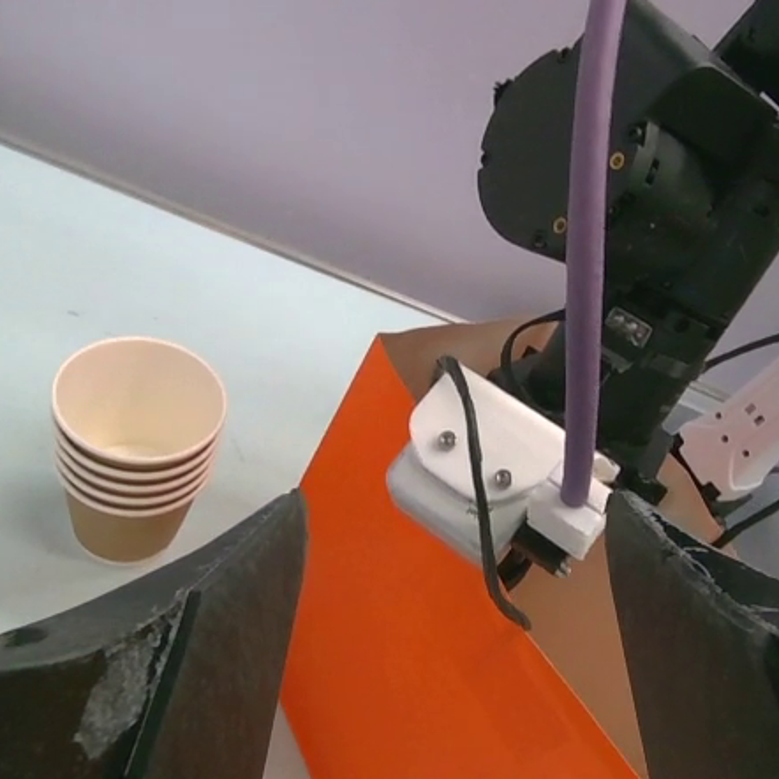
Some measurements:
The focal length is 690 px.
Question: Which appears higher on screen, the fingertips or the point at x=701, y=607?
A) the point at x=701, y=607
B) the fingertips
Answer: B)

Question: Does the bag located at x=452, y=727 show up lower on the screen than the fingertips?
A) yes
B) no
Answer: A)

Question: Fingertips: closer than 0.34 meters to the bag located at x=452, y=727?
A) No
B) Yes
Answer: B)

